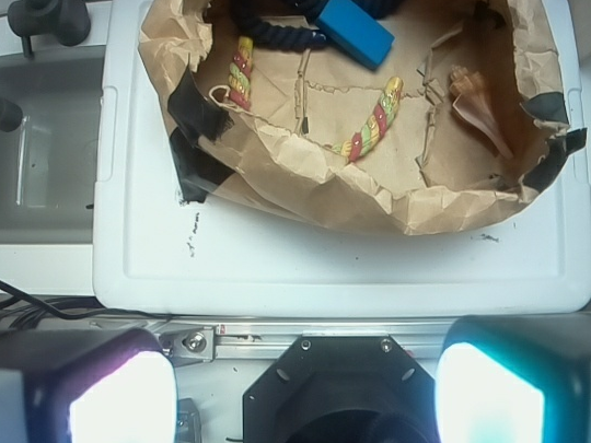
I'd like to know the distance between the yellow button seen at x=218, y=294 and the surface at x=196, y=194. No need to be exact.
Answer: no yellow button in view
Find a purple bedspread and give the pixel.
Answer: no purple bedspread visible
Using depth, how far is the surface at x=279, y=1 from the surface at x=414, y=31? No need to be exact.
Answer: 12 cm
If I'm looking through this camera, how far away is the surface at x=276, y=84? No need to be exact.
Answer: 31 cm
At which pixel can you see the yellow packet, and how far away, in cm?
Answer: no yellow packet visible
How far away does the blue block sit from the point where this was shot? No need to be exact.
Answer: 30 cm
